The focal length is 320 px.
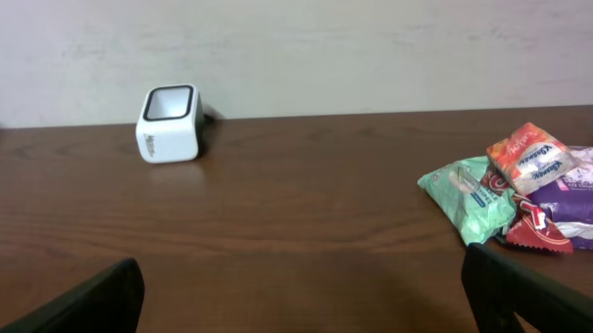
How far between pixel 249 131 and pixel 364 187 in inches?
9.95

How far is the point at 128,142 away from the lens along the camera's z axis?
0.56m

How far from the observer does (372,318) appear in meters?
0.26

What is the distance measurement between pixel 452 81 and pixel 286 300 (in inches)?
19.51

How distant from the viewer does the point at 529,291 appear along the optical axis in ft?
0.23

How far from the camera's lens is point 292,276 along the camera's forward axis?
0.974 ft

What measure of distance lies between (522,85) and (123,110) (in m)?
0.76

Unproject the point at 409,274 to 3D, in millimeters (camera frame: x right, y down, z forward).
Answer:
(103, 99, 292)

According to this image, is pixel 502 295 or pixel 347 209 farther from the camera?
pixel 347 209

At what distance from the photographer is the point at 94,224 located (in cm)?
37.5

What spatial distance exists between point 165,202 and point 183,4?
1.106 ft

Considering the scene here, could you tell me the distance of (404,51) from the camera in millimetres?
549

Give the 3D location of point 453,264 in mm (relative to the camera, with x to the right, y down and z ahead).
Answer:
(147, 92, 298)

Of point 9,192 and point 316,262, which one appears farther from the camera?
point 9,192

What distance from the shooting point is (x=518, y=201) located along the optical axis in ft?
0.99

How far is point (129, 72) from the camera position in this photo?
58.5cm

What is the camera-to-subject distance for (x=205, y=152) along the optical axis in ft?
1.69

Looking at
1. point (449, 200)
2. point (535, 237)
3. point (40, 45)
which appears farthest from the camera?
point (40, 45)

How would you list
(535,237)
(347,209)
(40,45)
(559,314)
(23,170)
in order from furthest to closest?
(40,45) > (23,170) > (347,209) > (535,237) > (559,314)

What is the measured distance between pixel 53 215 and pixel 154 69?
30.8 centimetres

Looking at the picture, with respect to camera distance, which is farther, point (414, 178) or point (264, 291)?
point (414, 178)

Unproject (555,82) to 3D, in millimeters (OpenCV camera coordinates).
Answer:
(465, -151, 569)

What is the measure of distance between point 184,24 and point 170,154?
231 millimetres
